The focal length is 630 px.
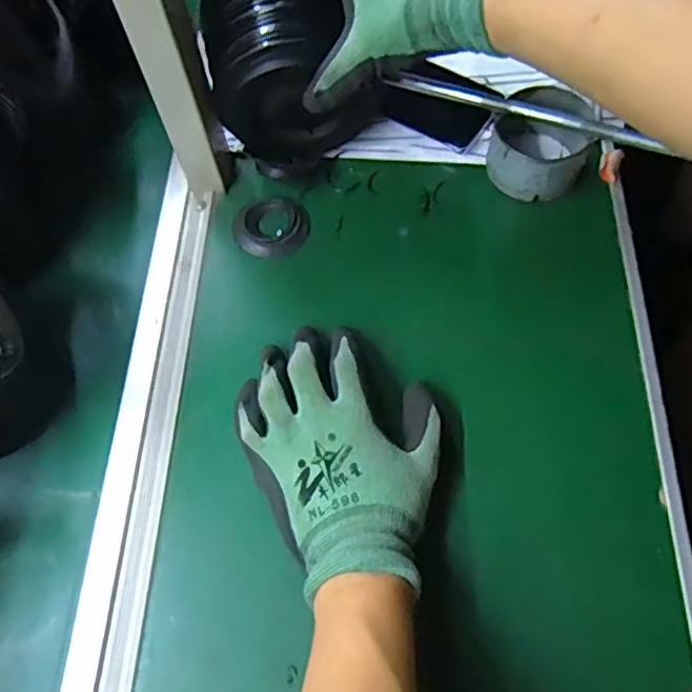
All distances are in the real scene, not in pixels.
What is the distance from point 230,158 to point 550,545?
0.392 meters

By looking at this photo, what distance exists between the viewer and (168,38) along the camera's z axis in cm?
39.6

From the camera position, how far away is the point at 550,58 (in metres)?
0.320

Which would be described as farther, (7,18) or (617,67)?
(7,18)

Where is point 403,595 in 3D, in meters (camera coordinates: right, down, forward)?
(0.030, 0.131, 0.333)

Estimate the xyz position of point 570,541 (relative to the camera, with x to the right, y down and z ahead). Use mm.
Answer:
(141, 123, 398)

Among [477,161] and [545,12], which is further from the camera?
[477,161]

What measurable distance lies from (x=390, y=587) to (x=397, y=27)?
0.324m

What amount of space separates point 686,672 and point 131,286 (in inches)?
18.70

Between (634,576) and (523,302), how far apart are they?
0.202m

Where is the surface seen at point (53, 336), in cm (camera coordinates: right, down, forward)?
(-21.7, -0.7, 46.9)

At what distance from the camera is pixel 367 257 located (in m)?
0.499

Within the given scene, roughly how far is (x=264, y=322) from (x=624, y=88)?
287 mm

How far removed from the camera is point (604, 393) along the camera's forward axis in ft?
1.444

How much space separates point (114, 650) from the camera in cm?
38.1

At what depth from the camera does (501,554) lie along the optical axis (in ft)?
1.299

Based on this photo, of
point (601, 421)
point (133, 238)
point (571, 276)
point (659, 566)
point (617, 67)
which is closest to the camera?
point (617, 67)

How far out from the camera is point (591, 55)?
29.5 cm

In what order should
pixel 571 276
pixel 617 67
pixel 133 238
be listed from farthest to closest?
pixel 133 238, pixel 571 276, pixel 617 67

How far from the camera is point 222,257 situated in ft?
1.640

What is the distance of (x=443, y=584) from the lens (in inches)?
15.23

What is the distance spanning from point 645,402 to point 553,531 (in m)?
0.112

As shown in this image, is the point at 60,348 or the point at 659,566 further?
the point at 60,348
